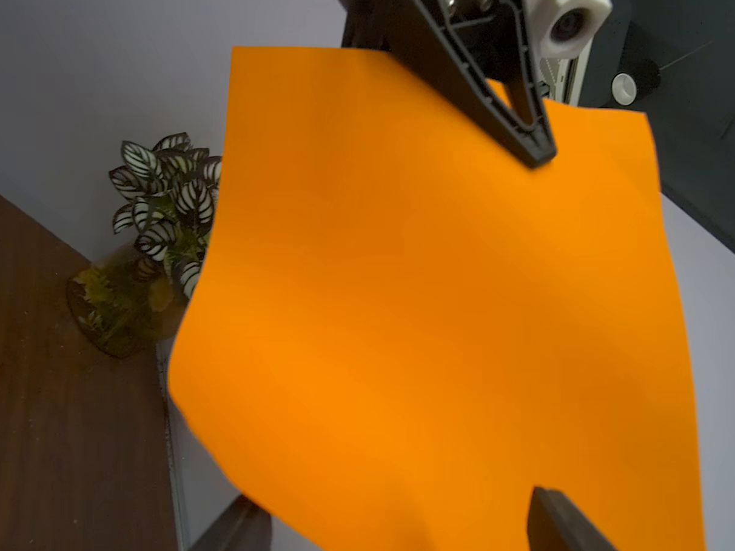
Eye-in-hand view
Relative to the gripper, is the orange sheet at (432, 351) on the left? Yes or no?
no
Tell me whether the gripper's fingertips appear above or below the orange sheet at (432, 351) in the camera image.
The gripper's fingertips appear below the orange sheet at (432, 351) in the camera image.
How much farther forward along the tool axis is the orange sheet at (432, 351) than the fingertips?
Something like 56mm.
